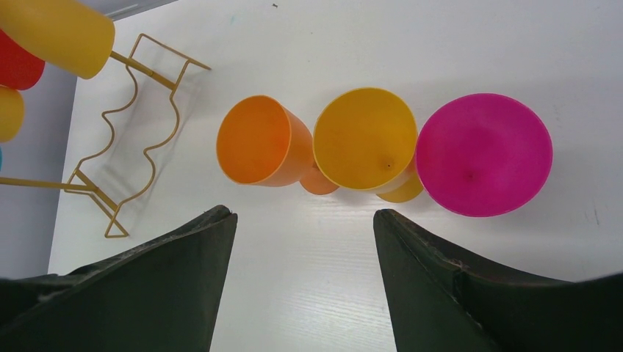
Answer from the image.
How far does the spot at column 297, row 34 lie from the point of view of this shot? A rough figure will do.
49 cm
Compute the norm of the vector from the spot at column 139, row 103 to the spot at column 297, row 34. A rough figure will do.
35 cm
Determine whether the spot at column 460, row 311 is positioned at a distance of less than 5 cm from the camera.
no
